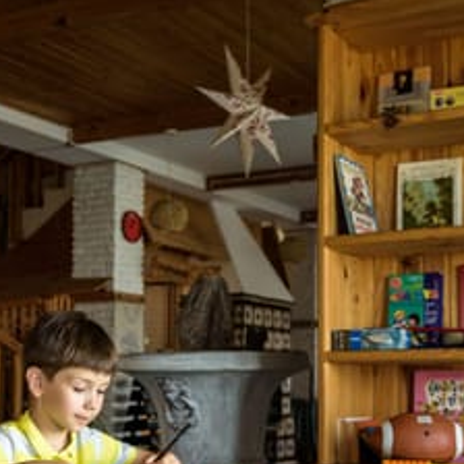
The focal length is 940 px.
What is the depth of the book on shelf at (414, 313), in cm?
308.0
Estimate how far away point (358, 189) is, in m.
2.991
